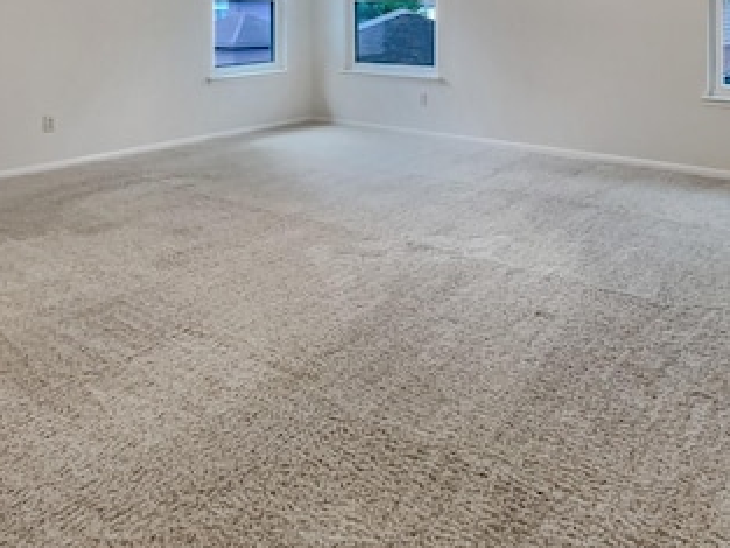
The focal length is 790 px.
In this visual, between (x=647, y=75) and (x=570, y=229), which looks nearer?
(x=570, y=229)

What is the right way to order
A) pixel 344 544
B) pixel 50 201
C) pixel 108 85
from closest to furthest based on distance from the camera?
1. pixel 344 544
2. pixel 50 201
3. pixel 108 85

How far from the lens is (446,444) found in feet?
7.30

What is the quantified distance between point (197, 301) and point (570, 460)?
179cm

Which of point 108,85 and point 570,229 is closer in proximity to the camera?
point 570,229

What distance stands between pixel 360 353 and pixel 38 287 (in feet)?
5.31

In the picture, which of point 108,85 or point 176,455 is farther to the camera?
point 108,85

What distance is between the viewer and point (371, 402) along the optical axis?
2478mm

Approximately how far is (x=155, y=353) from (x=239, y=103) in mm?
5028

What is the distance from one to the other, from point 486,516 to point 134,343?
5.19 ft

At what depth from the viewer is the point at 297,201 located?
4983 millimetres

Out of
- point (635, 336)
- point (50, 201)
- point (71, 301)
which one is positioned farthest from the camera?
point (50, 201)

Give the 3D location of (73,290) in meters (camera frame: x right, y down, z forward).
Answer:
(-1.25, 0.06, 3.56)

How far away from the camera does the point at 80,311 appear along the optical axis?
130 inches

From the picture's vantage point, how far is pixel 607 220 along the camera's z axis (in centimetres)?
443

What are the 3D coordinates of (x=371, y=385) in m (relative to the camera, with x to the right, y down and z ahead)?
(0.03, 0.35, 2.58)

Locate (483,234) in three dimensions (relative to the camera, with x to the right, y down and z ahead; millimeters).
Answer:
(652, -219, 4228)

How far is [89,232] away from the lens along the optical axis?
176 inches

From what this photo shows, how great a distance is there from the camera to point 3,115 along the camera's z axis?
584cm

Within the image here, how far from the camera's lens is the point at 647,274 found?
3519mm

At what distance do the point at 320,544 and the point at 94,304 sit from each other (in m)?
1.90

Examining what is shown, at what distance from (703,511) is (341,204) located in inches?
131

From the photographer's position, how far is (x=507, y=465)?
211 cm
